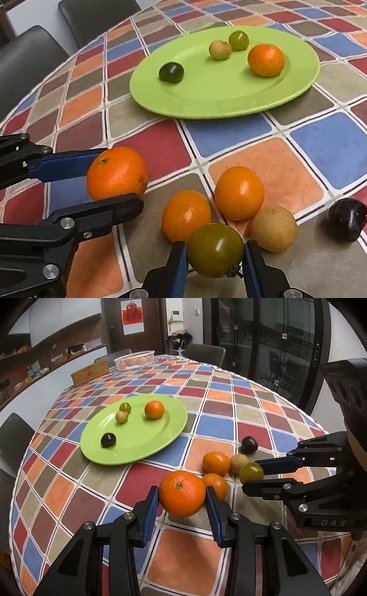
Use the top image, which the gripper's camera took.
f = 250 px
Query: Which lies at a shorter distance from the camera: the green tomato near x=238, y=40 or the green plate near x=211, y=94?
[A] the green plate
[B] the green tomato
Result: A
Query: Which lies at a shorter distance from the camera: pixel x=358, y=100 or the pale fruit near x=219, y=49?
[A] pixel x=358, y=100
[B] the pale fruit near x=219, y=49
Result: A
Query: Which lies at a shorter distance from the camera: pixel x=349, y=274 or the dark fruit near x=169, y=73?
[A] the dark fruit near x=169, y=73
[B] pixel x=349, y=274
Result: B
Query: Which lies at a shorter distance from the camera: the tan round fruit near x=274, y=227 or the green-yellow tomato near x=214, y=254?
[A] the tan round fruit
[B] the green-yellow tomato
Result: B
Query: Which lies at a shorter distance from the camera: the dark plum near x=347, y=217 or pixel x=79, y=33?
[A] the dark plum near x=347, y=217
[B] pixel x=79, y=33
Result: A
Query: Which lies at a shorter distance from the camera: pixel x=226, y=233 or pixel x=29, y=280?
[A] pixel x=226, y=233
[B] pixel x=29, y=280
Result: B
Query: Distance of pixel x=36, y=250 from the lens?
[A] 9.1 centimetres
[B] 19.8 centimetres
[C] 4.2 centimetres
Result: A
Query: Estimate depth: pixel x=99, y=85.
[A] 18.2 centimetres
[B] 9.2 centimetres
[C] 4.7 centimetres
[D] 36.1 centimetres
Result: D
